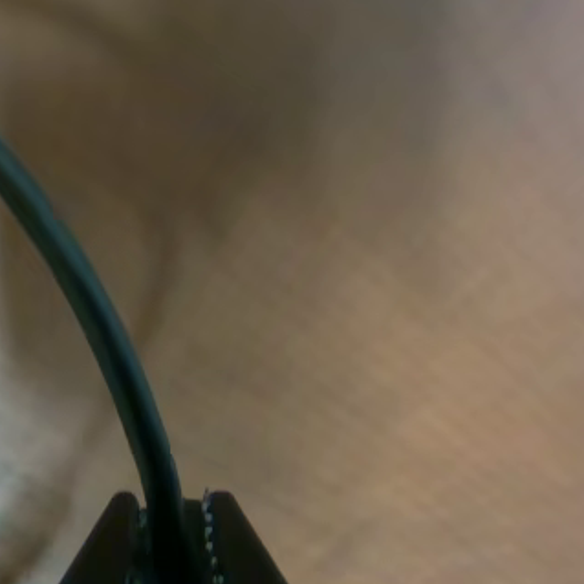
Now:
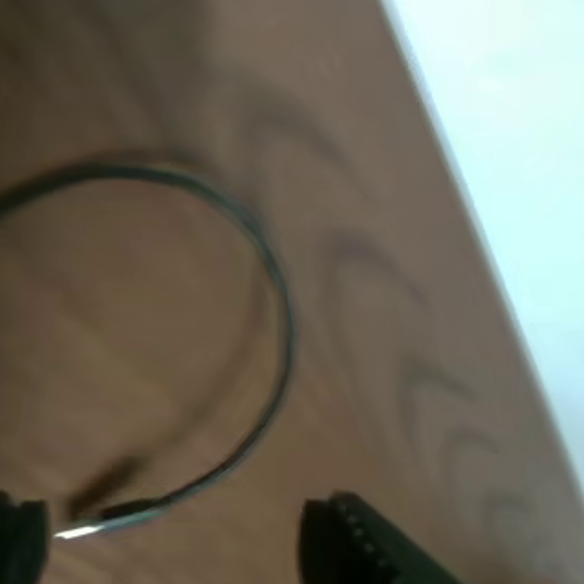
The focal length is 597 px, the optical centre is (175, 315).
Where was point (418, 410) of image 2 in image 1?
out of view
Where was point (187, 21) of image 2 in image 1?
out of view
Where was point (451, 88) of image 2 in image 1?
out of view
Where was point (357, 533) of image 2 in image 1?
on the gripper
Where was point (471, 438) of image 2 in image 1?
out of view
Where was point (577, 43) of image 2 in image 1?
out of view
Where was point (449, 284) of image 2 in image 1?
out of view
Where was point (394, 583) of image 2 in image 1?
on the gripper
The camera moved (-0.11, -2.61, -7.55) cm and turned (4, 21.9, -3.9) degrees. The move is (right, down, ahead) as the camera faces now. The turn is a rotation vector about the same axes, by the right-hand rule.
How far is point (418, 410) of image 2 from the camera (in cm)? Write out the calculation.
Same point in image 1: out of view, so can't triangulate
Depth by eye: about 37.5 cm
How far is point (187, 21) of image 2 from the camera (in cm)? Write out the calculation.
Same point in image 1: out of view, so can't triangulate
Depth by eye: about 21.6 cm
